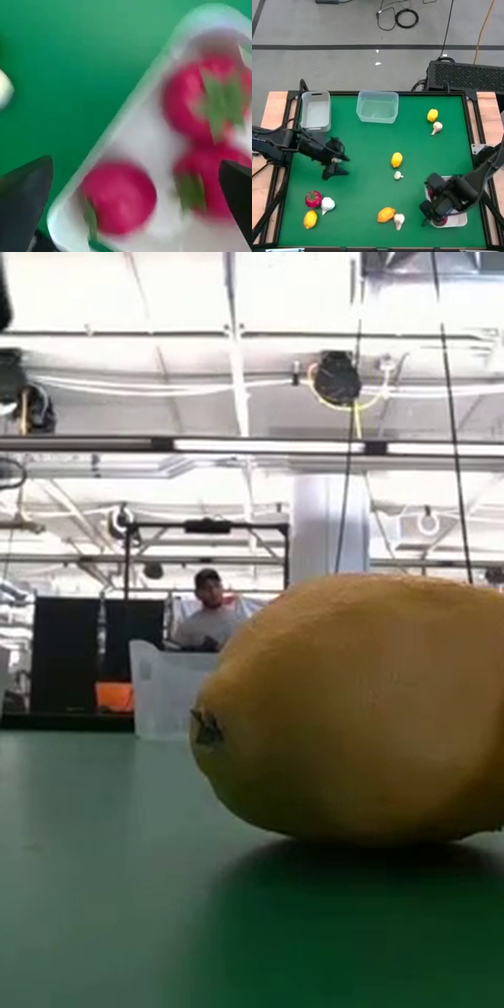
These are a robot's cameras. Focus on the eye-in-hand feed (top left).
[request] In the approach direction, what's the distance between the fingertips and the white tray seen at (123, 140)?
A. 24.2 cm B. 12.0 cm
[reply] B. 12.0 cm
